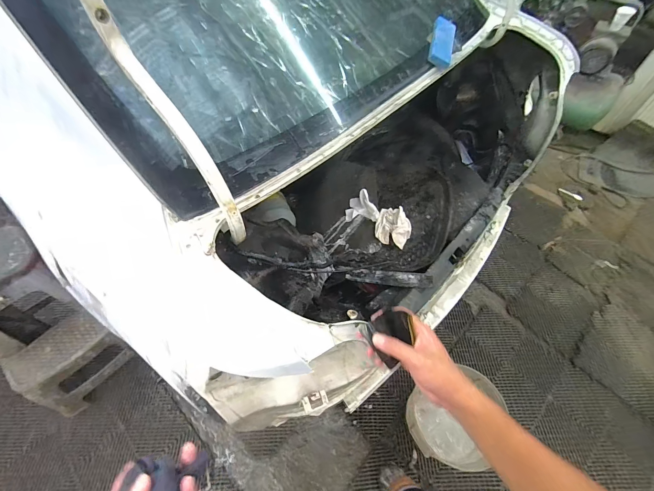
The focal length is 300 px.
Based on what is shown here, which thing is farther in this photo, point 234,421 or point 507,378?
point 507,378

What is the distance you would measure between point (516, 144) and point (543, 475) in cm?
112.3

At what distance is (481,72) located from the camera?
109.2 cm

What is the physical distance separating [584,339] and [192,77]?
1.744 metres

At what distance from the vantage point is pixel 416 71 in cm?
70.6

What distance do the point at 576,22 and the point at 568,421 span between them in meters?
1.930

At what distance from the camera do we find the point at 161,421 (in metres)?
1.239

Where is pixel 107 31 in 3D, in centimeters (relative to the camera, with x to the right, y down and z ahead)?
(-25.9, -25.2, 35.9)

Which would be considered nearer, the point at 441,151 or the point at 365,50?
the point at 365,50

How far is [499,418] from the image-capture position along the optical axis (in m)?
0.355

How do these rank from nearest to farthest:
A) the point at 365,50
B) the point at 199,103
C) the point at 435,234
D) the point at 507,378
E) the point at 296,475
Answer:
the point at 199,103, the point at 365,50, the point at 435,234, the point at 296,475, the point at 507,378

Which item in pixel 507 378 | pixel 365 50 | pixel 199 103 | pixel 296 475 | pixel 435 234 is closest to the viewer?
pixel 199 103

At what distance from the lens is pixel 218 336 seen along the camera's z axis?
0.491 metres

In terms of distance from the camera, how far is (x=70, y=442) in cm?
117.8

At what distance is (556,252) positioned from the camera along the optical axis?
5.306 feet

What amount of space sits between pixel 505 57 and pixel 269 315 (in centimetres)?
116.4

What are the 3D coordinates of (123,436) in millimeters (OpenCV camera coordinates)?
(-798, 747, 1192)

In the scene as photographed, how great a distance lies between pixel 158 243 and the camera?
0.498 metres

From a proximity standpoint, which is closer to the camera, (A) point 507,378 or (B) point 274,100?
(B) point 274,100

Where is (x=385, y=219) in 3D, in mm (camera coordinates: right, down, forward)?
(203, -91, 1063)

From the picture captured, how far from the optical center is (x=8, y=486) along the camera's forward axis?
3.617 ft

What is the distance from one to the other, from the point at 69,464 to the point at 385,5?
6.013ft

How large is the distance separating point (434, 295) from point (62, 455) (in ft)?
4.922
